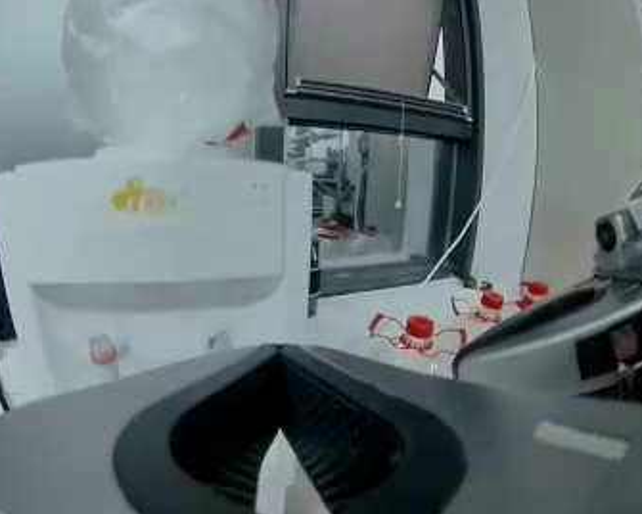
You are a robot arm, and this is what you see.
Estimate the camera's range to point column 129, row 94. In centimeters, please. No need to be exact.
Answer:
22 centimetres
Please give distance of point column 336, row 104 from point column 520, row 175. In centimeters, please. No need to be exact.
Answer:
77 centimetres
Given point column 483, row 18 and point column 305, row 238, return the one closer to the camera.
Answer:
Point column 305, row 238
